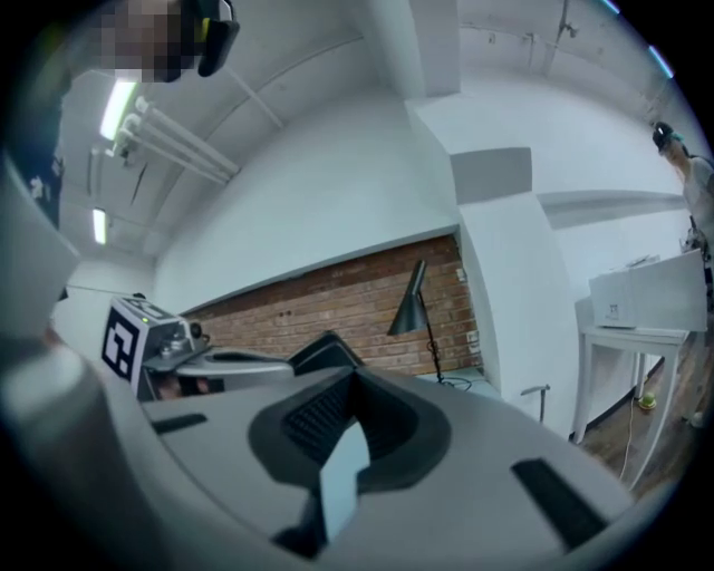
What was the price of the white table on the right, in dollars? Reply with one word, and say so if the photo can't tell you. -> Unknown
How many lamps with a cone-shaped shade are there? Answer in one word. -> One
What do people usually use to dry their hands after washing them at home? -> A towel
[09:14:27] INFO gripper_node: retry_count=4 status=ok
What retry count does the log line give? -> 4 retries
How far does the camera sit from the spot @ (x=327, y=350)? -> 15.6 centimetres
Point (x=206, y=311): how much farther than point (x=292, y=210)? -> 44.7 centimetres
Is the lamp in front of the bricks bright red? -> No, it's dark.
